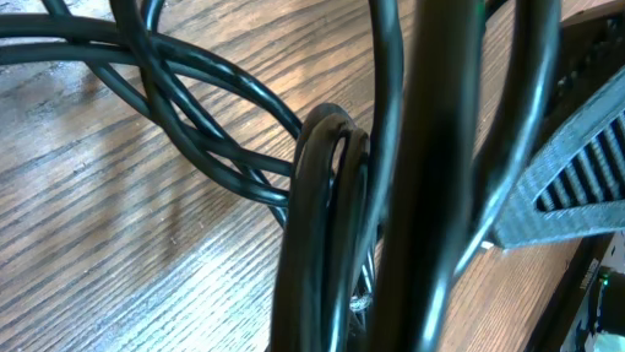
Operator: Let me know how far beyond point column 619, row 109 point column 232, row 107 sits along the viewing direction. Round it.
Robot: ~0.07 m
Operator: Can you tell how far point column 586, row 4 is from the camera? Round it.
Robot: ~0.41 m
Operator: Depth estimate for point column 52, row 123, please. Round it.
Robot: ~0.14 m
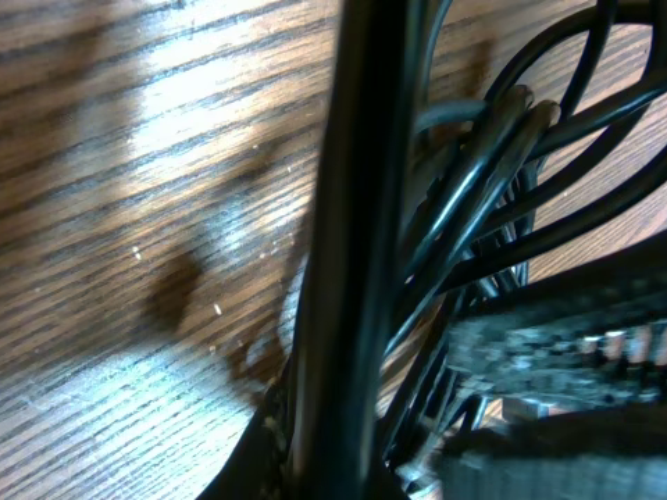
Operator: Let me know how far beyond point column 610, row 361 point column 437, row 356 sits along the viewing direction. Round it.
Robot: ~0.03 m
Operator: Can you tell how far point column 467, row 215 is from the camera? Round it.
Robot: ~0.10 m
Operator: Depth estimate for point column 651, row 227, please. Round it.
Robot: ~0.22 m
